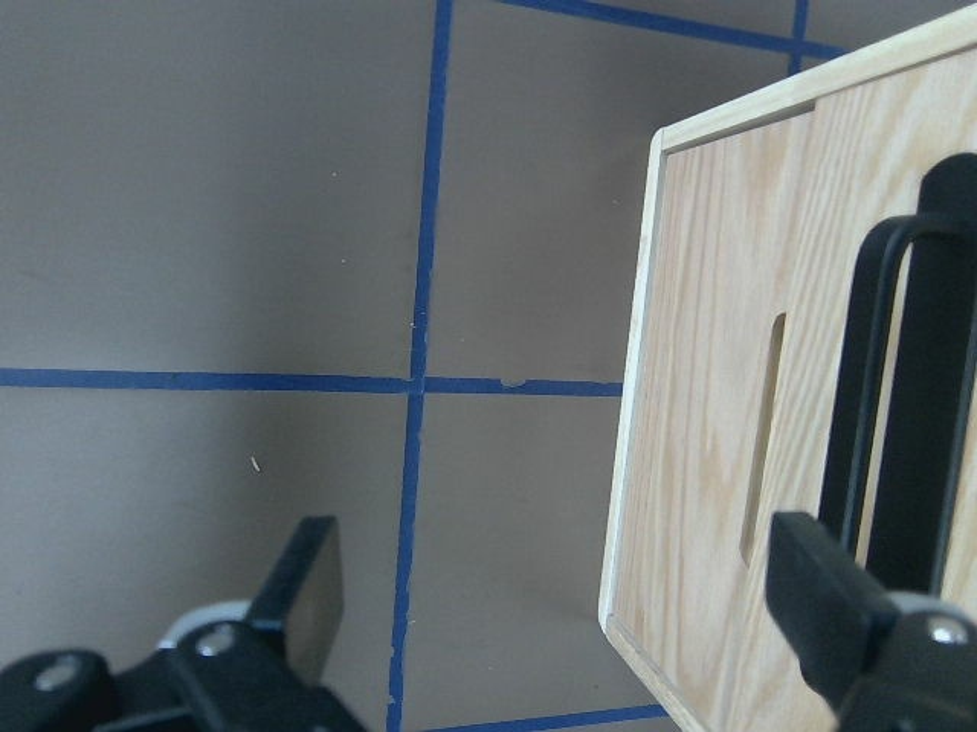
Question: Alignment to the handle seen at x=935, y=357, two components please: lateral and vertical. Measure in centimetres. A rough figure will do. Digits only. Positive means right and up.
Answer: (+12, +3)

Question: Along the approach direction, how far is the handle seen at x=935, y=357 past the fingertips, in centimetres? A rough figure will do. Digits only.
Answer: 8

